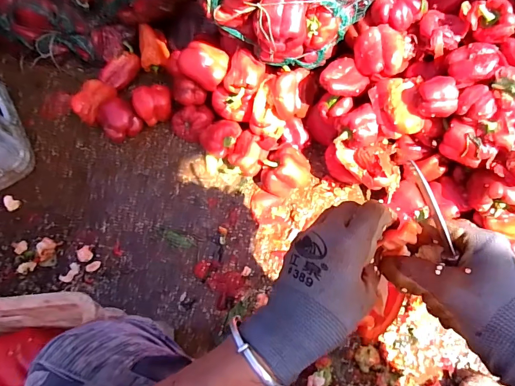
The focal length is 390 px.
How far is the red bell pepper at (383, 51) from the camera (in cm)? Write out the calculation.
Opposite edges: (353, 50), (414, 50)
True size ≈ 11.4 cm
Size in pixels = 414 - 353 = 61 px
Distance from the camera = focal length * true size / size in pixels = 390 * 11.4 / 61 = 72.9 cm
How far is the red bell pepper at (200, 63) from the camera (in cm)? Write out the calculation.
Opposite edges: (182, 49), (224, 77)
True size ≈ 10.9 cm
Size in pixels = sqrt((224 - 182)^2 + (77 - 49)^2) = 50 px
Distance from the camera = focal length * true size / size in pixels = 390 * 10.9 / 50 = 85.0 cm
